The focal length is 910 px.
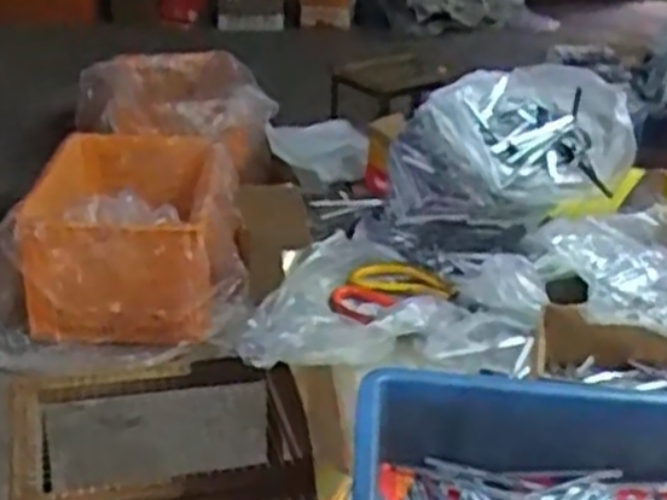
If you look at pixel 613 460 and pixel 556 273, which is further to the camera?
pixel 556 273

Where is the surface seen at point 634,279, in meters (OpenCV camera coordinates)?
(0.238, 0.023, 0.718)

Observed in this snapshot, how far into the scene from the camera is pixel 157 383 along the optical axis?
1161 millimetres

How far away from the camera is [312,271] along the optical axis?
35.89 inches

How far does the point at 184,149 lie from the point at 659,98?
3.477ft

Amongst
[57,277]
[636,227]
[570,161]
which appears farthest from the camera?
[57,277]

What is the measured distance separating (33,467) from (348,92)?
200.2 cm

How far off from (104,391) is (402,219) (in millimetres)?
453

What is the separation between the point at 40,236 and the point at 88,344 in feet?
0.820

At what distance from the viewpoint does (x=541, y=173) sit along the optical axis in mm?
890

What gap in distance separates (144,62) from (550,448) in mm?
2449

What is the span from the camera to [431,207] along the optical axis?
38.03 inches

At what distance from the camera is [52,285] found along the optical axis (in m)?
1.717

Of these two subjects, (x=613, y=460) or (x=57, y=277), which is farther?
(x=57, y=277)

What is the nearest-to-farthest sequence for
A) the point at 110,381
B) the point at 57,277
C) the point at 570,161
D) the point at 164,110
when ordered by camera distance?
the point at 570,161 → the point at 110,381 → the point at 57,277 → the point at 164,110

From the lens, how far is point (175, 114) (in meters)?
2.344

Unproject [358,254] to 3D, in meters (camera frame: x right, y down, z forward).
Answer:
(0.026, 0.004, 0.961)

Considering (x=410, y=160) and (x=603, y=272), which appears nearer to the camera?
(x=603, y=272)

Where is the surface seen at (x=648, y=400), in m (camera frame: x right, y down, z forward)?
(0.218, 0.104, 0.632)

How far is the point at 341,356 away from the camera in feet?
2.596

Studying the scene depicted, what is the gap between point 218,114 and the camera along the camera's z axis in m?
2.453

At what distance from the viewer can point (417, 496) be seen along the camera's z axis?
0.622 metres
